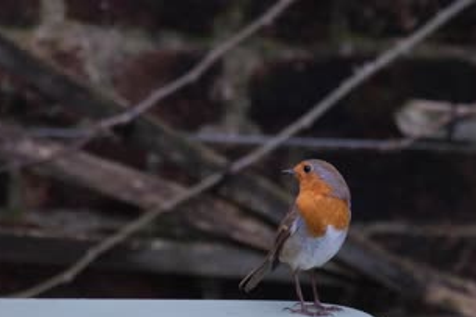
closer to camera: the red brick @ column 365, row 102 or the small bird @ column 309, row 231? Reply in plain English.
Looks like the small bird.
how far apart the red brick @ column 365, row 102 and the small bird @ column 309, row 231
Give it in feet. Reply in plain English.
Somewhere around 1.6 ft.
